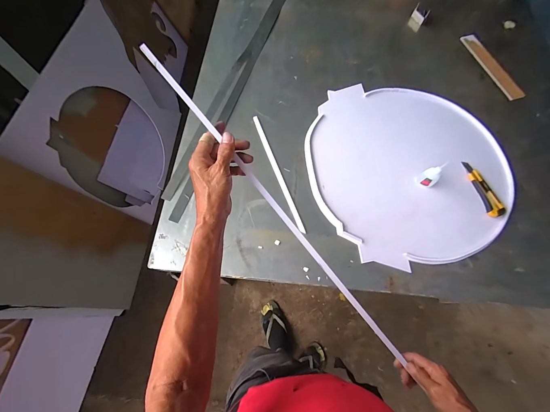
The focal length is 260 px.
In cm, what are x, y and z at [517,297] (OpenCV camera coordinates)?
(55.9, 21.2, 59.4)

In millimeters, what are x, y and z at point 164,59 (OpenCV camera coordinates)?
(-734, -980, 1717)

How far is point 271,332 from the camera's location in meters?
1.202

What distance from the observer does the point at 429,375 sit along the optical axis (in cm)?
46.8

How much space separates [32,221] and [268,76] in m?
0.992

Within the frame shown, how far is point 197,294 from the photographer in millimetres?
346

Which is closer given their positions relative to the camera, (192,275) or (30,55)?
(192,275)

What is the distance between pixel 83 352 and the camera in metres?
1.138

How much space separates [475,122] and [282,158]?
0.575 metres

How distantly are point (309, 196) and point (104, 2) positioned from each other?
148.1 centimetres

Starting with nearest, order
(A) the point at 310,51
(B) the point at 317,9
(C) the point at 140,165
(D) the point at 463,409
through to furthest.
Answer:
(D) the point at 463,409 < (A) the point at 310,51 < (B) the point at 317,9 < (C) the point at 140,165

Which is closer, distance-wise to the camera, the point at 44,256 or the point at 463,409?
the point at 463,409

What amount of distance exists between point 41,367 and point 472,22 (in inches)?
88.35

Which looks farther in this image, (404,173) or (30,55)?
(30,55)

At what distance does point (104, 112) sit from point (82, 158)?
269 millimetres

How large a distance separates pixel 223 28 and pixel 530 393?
198.5 centimetres

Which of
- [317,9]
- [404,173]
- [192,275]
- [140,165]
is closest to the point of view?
[192,275]

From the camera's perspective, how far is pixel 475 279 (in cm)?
61.3

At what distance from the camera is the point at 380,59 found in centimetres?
93.6

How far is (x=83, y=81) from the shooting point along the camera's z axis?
1.141 meters

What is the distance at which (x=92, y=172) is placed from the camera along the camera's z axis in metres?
1.174

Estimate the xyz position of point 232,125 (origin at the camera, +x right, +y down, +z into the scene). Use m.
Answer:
(-0.130, -0.246, 0.782)

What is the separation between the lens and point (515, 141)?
0.833 meters
